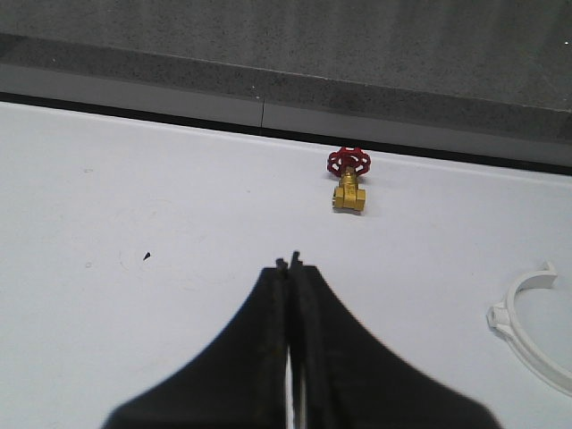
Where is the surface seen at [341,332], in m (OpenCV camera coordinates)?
(0.010, 0.026, 0.084)

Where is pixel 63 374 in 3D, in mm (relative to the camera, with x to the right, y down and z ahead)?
(-165, 133, 327)

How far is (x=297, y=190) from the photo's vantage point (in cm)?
51.9

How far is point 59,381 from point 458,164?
0.516 m

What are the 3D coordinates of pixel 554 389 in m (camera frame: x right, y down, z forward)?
(0.220, 0.160, 0.362)

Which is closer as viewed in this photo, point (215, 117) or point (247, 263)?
point (247, 263)

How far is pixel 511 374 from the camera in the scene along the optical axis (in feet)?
1.207

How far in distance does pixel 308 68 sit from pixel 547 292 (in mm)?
363

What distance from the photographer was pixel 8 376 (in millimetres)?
321

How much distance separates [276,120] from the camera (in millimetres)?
584

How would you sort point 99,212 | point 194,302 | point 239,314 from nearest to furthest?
point 239,314, point 194,302, point 99,212

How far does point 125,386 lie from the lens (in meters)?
0.326

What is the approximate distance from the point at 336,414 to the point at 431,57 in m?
0.636

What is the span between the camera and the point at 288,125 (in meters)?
0.588

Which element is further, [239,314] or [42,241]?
[42,241]

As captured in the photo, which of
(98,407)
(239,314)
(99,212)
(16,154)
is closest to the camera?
(239,314)

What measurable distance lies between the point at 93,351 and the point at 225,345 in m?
0.314

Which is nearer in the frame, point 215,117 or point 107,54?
point 107,54

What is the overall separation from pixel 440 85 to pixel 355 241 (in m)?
0.240

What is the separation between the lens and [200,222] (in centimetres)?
46.2

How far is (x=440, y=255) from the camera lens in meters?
0.464

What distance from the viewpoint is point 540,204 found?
54.9 cm

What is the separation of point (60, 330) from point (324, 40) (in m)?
0.488
